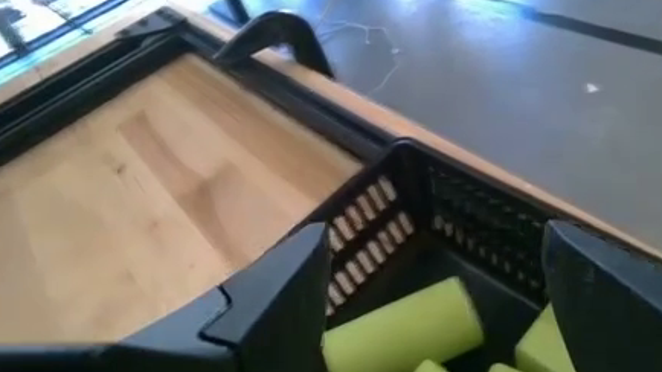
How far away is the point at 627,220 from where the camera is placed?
1191 mm

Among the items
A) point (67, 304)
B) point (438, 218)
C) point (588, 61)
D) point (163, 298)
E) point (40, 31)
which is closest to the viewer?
point (438, 218)

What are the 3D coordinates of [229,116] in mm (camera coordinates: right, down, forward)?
(-77, -55, 400)

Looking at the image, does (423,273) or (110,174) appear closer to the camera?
(423,273)

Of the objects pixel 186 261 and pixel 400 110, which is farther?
pixel 400 110

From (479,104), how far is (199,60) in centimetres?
135.4

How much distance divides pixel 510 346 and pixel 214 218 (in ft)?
0.646

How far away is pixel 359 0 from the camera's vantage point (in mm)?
2478

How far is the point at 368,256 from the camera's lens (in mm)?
238

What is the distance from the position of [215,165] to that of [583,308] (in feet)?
1.007

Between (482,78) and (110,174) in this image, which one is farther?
(482,78)

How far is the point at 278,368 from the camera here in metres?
0.077

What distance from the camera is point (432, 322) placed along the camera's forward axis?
7.55 inches

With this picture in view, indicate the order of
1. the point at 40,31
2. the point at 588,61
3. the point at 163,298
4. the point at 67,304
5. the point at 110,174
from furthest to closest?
the point at 40,31 → the point at 588,61 → the point at 110,174 → the point at 67,304 → the point at 163,298

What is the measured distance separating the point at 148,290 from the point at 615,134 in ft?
4.773

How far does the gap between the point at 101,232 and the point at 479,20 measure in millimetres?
1972

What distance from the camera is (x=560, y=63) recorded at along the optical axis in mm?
1667

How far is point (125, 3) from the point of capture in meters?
3.271

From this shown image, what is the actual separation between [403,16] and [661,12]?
3.500 feet

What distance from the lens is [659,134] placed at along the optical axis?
132.4 centimetres

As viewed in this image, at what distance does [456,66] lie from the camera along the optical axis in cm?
184.9

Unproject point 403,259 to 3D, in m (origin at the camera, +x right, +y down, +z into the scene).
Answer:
(0.037, 0.037, 0.248)

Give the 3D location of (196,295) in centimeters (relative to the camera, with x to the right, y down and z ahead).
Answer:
(-7.2, 5.9, 28.7)
